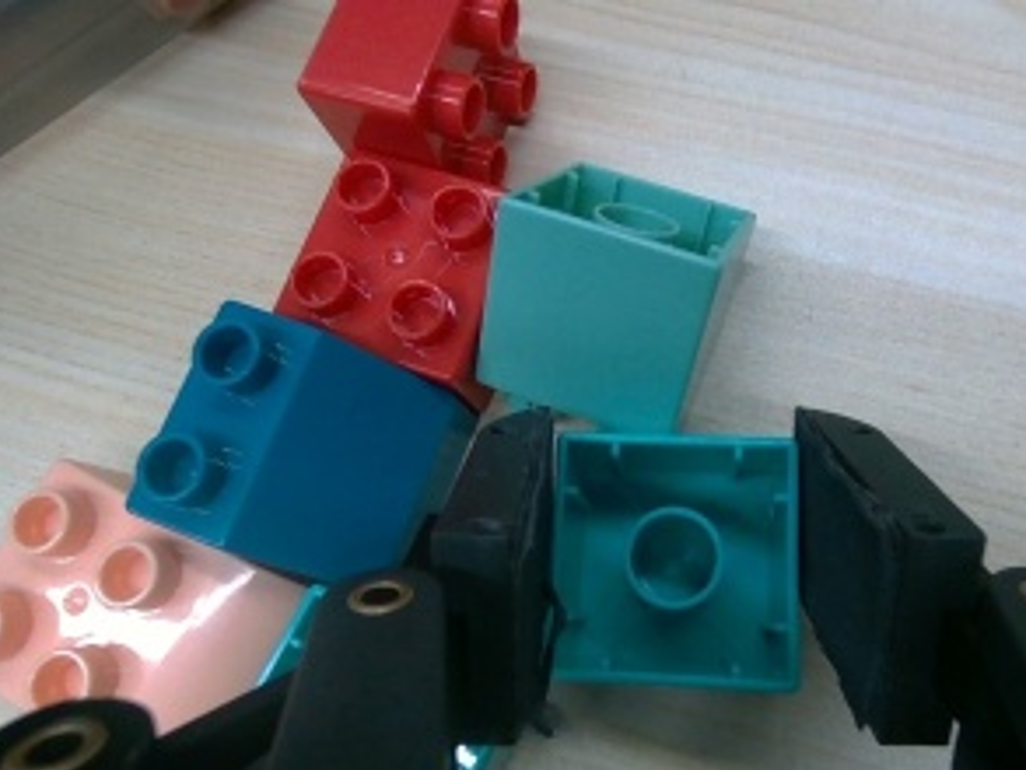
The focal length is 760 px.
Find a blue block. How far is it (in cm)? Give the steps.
Position in the image: (288, 435)
Edges: (251, 559), (352, 348)
Apparent size = sqrt((352 - 251)**2 + (559 - 348)**2) = 234 px
Real size ~ 3.1 cm
Depth = focal length * real size / apparent size = 760 * 3.1 / 234 = 10.1 cm
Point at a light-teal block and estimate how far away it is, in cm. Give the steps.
Position in the image: (614, 306)
Edges: (492, 267), (711, 330)
Apparent size = sqrt((711 - 492)**2 + (330 - 267)**2) = 228 px
Real size ~ 3.1 cm
Depth = focal length * real size / apparent size = 760 * 3.1 / 228 = 10.3 cm
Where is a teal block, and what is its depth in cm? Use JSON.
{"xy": [674, 565], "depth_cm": 9.1}
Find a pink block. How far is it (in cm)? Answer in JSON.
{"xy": [92, 582], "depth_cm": 10.4}
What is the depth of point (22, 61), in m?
0.145
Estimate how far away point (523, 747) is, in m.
0.115
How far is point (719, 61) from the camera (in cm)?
14.1
